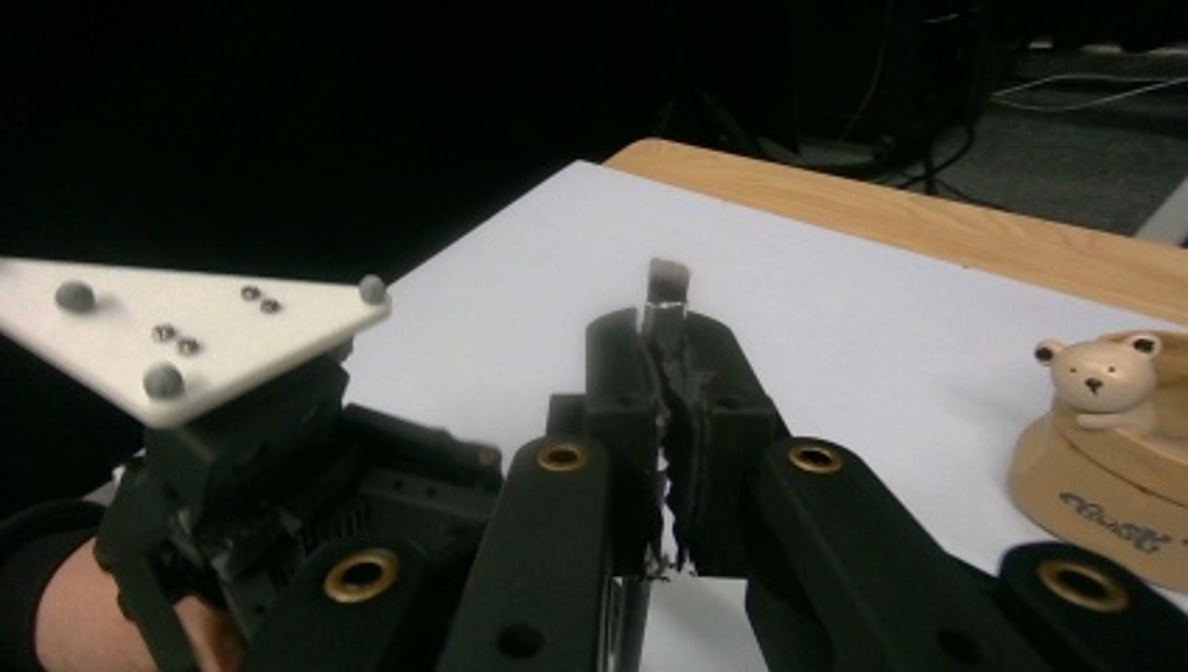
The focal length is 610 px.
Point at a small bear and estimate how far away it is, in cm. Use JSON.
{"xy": [1102, 371], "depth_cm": 20.8}
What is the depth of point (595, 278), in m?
0.494
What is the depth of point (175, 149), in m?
0.847
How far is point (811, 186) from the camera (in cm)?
54.7
